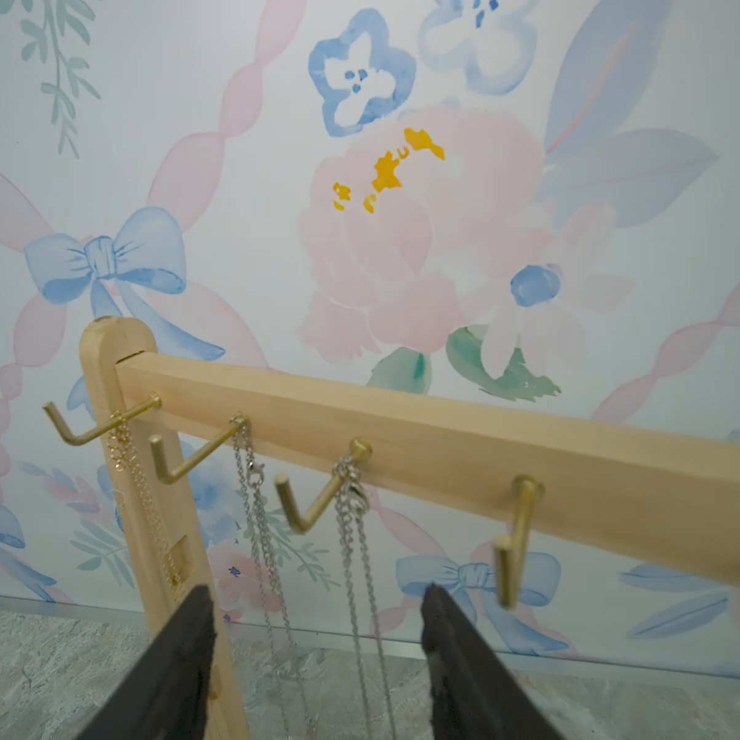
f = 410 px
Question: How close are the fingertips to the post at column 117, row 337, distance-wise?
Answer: 12 cm.

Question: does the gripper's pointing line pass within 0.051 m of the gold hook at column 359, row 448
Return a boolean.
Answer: True

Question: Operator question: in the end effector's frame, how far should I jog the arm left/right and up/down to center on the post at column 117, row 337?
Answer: Left 8 cm; up 3 cm.

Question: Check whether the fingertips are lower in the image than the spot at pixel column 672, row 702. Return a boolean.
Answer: False.

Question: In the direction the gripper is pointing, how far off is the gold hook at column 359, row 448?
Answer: 3 cm.

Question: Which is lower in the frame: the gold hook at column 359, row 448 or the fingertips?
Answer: The fingertips.

